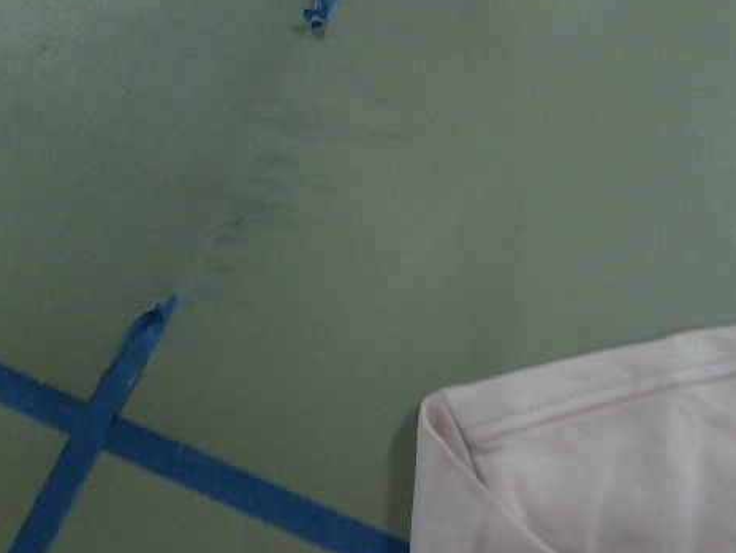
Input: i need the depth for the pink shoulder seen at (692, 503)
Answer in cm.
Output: Somewhere near 20 centimeters.
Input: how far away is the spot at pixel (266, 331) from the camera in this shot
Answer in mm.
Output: Looks like 223 millimeters.
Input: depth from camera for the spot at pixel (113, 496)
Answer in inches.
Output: About 8 inches from the camera.
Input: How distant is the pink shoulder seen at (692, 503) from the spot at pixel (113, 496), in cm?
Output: About 16 centimeters.
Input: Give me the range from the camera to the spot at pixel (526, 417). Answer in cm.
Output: It's roughly 21 centimeters from the lens.
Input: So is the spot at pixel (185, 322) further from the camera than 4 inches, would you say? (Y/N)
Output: Y
